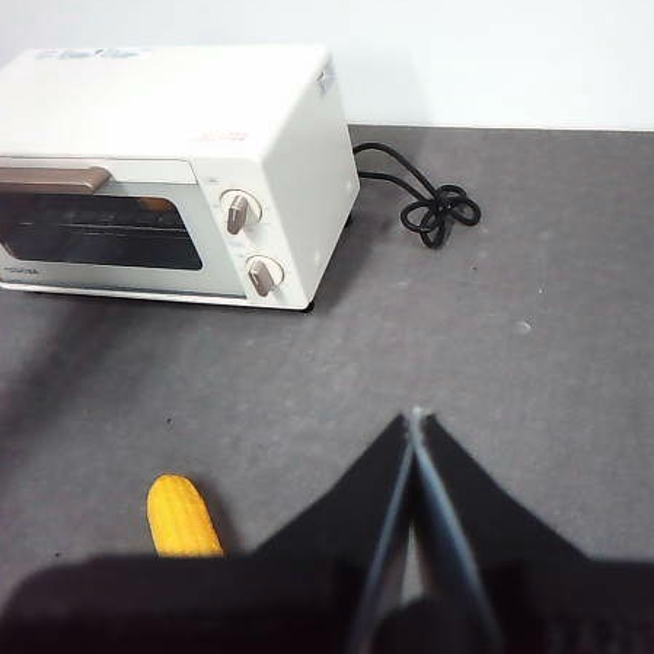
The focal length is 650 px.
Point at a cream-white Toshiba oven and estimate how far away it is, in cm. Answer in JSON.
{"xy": [185, 174], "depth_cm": 56.1}
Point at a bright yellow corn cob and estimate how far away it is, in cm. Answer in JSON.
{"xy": [179, 519], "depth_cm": 49.9}
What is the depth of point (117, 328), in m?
0.705
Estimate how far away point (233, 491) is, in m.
0.552
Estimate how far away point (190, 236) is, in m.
0.620
